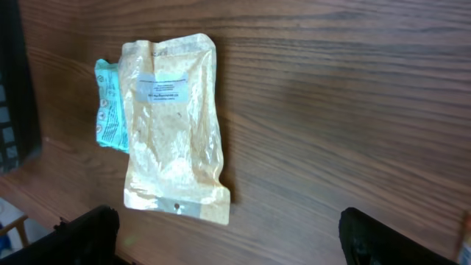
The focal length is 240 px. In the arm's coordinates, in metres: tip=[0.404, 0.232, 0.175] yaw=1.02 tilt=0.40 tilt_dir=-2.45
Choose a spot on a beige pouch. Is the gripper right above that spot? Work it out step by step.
Beige pouch: at (167, 68)
Where the gripper would land: (297, 118)
Error right in the image ~ -0.148 m
Error up in the image ~ 0.049 m
Image right, in the arm's axes = (cos(yaw), sin(yaw)) = (cos(1.02), sin(1.02)) = (0.523, 0.852)
Image up, in the arm's axes = (-sin(yaw), cos(yaw)) = (-0.852, 0.523)
Move = error right * image right + error up * image up = -0.148 * (0.523, 0.852) + 0.049 * (-0.852, 0.523) = (-0.119, -0.100) m
New position = tip + move = (0.404, 0.232) + (-0.119, -0.100) = (0.285, 0.132) m
Length of the move = sqrt((-0.119)**2 + (-0.100)**2) = 0.155 m
Lined up (within 0.02 m)? 0.155 >= 0.02, so no
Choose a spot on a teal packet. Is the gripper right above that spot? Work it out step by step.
Teal packet: at (112, 131)
Where the gripper would land: (297, 118)
Error right in the image ~ -0.246 m
Error up in the image ~ -0.037 m
Image right, in the arm's axes = (cos(yaw), sin(yaw)) = (cos(1.02), sin(1.02)) = (0.523, 0.852)
Image up, in the arm's axes = (-sin(yaw), cos(yaw)) = (-0.852, 0.523)
Move = error right * image right + error up * image up = -0.246 * (0.523, 0.852) + (-0.037) * (-0.852, 0.523) = (-0.097, -0.229) m
New position = tip + move = (0.404, 0.232) + (-0.097, -0.229) = (0.307, 0.003) m
Length of the move = sqrt((-0.097)**2 + (-0.229)**2) = 0.249 m
Lined up (within 0.02 m)? 0.249 >= 0.02, so no
